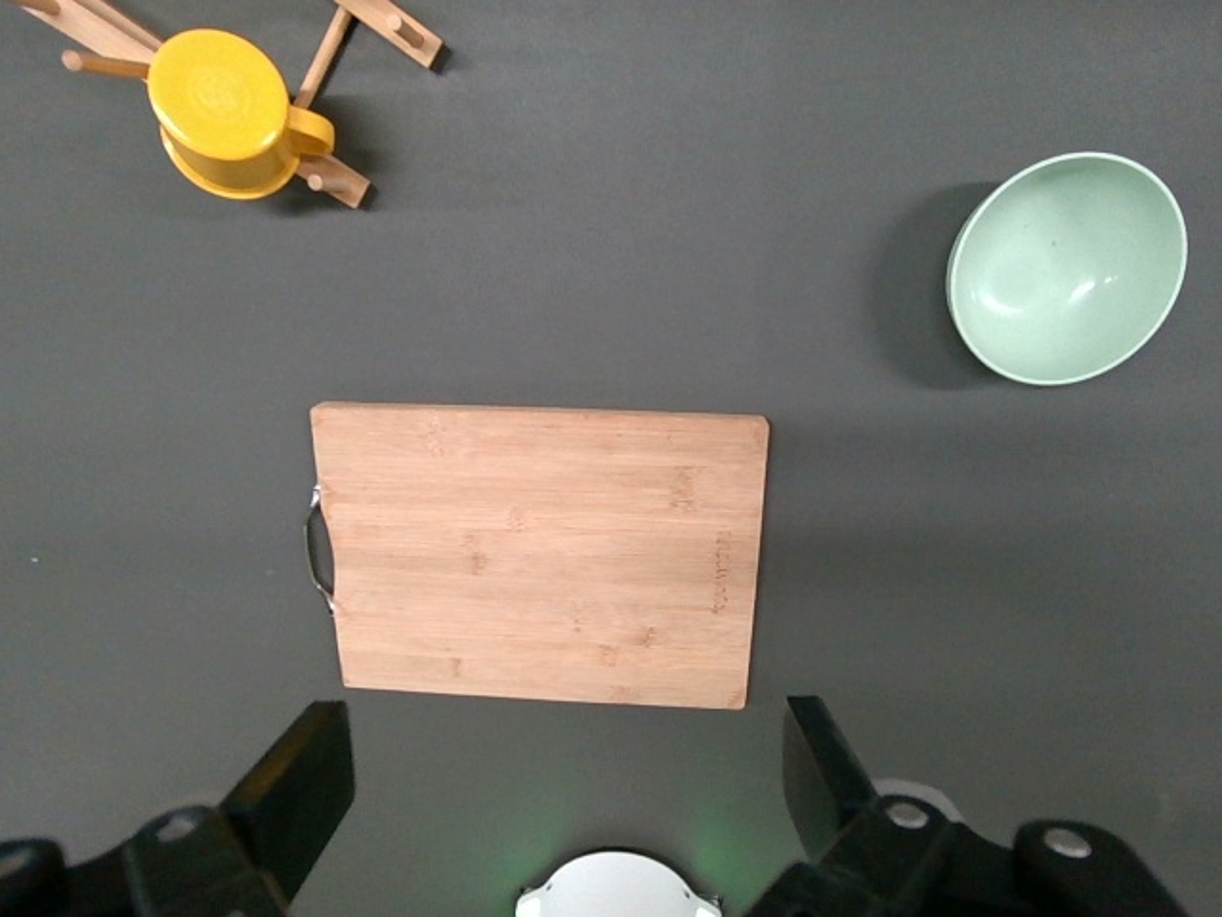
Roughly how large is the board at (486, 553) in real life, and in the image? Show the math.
Physical span ≈ 32.4 cm
Edge pixels: (332, 548), (757, 563)
Span in the image = sqrt((757 - 332)^2 + (563 - 548)^2) = 425 px
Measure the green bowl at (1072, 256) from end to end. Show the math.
Physical span ≈ 12.9 cm
Edge pixels: (992, 192), (1142, 342)
Span in the image = sqrt((1142 - 992)^2 + (342 - 192)^2) = 212 px
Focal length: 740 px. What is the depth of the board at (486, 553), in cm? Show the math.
Depth = focal length * physical span / span in the image = 740 * 32.4 / 425 = 56.4 cm
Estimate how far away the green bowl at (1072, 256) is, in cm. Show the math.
Depth = focal length * physical span / span in the image = 740 * 12.9 / 212 = 45.0 cm
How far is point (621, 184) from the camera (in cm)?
48.6
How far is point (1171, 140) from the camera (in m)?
0.458
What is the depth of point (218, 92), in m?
0.387
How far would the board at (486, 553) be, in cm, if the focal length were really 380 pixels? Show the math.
Depth = focal length * physical span / span in the image = 380 * 32.4 / 425 = 29.0 cm
